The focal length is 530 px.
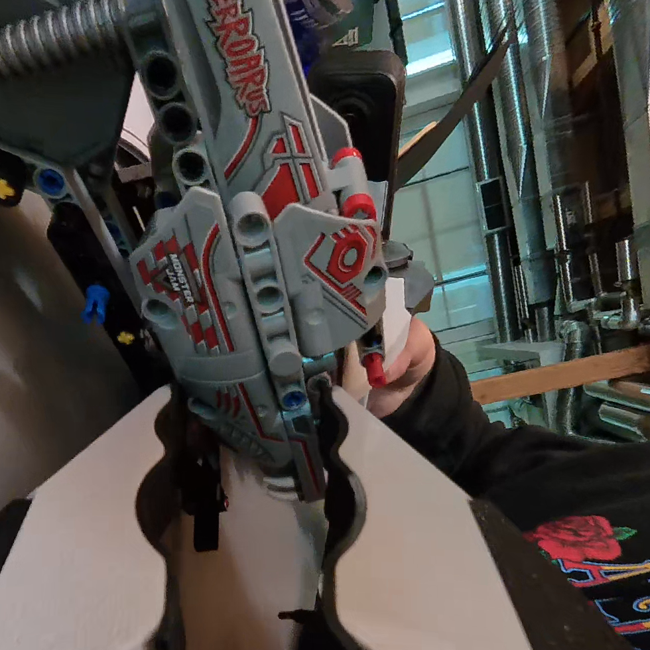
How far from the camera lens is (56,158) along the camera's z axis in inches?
4.59

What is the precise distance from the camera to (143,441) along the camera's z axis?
0.338ft

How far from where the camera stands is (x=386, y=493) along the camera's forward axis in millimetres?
94

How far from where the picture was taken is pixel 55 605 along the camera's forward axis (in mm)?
63

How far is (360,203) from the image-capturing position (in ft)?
0.400

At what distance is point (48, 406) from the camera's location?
13.4cm

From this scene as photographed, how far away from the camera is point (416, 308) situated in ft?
0.810

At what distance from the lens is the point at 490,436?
0.455 m
